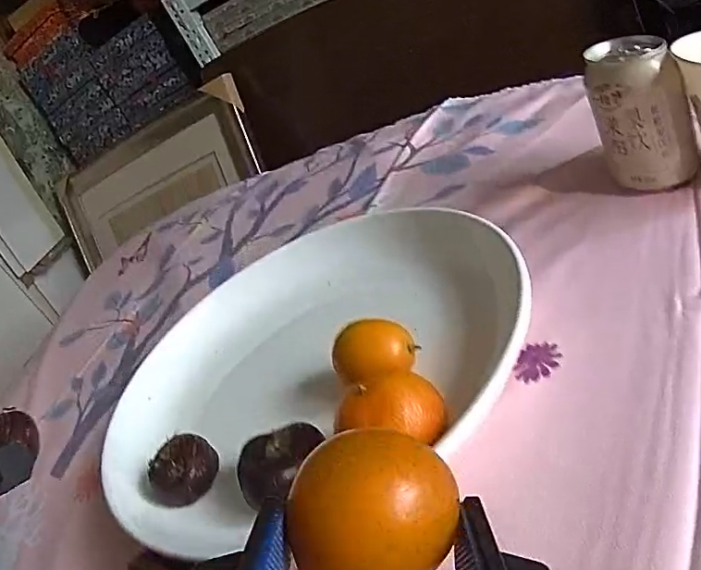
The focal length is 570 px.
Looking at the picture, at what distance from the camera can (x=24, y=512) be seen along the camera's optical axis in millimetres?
362

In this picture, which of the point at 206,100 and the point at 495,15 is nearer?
the point at 495,15

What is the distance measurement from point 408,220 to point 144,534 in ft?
0.797

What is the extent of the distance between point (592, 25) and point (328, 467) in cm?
109.9

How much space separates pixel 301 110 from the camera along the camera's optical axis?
1229 mm

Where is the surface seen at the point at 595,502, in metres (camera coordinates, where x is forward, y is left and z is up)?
(0.185, -0.090, -0.078)

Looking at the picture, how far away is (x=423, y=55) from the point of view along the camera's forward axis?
3.582 feet

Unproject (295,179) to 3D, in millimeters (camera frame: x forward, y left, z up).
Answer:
(603, 59, 113)

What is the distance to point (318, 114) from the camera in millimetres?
1221

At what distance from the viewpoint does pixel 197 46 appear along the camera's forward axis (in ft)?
4.051

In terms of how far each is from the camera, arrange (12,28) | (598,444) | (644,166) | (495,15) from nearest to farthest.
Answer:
1. (598,444)
2. (644,166)
3. (495,15)
4. (12,28)

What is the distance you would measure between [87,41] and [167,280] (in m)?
1.190

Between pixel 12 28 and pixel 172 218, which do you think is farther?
pixel 12 28

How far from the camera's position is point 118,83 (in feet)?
4.584

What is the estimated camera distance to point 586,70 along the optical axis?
0.314 m

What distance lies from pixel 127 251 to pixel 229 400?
1.605ft

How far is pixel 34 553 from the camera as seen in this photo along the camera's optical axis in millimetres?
318

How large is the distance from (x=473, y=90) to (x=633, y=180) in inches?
33.15

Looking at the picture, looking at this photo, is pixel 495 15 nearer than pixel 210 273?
No

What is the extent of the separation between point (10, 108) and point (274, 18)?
2.799 feet

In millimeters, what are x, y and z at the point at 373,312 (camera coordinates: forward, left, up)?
(340, -13, -16)

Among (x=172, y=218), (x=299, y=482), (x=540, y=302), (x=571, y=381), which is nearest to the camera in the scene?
(x=299, y=482)

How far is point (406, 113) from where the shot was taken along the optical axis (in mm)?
1166
